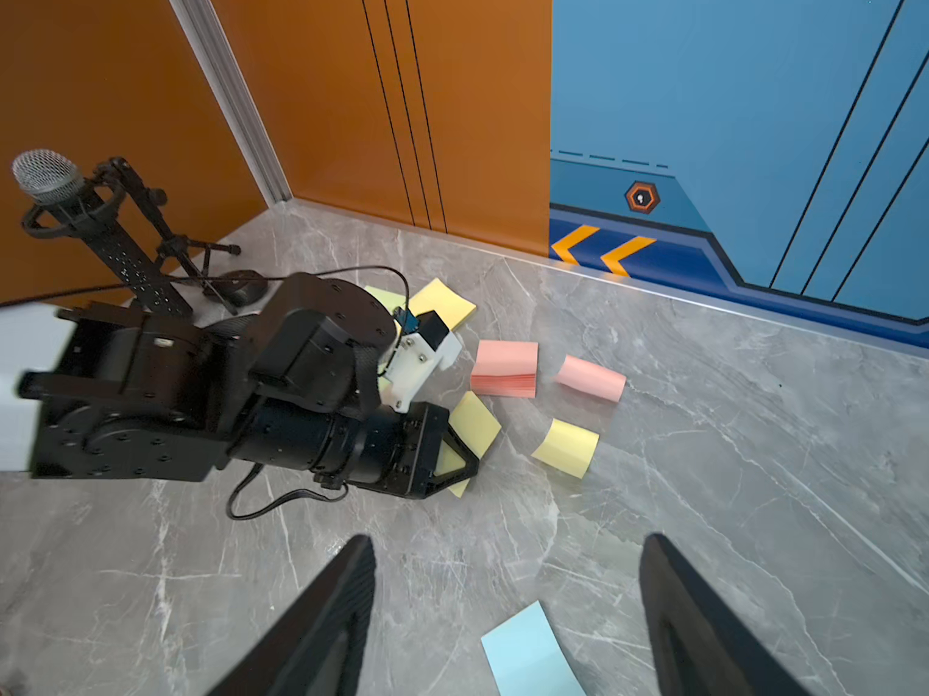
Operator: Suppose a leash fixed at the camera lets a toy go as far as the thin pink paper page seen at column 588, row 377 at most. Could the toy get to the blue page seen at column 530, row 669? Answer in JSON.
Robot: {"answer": "yes"}
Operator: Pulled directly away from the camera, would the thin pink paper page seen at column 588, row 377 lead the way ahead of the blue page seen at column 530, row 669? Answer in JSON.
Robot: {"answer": "yes"}
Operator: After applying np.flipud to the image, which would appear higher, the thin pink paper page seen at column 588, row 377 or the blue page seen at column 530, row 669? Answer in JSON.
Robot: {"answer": "the blue page"}
